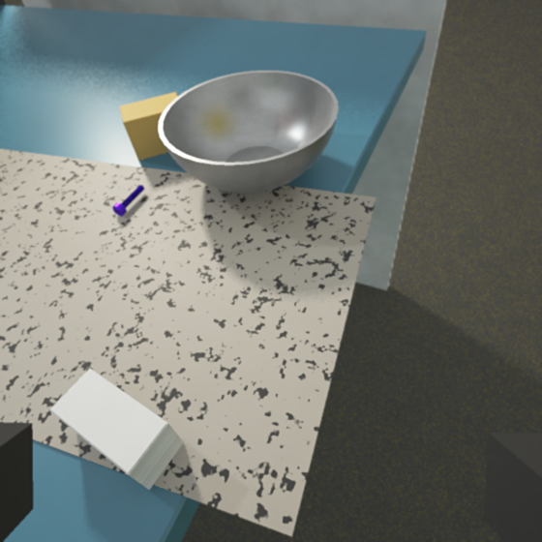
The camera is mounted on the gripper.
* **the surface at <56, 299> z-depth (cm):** 30.6
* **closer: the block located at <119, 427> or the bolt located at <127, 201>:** block
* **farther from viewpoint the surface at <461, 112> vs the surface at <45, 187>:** surface at <461, 112>
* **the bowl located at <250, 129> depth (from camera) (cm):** 41.3
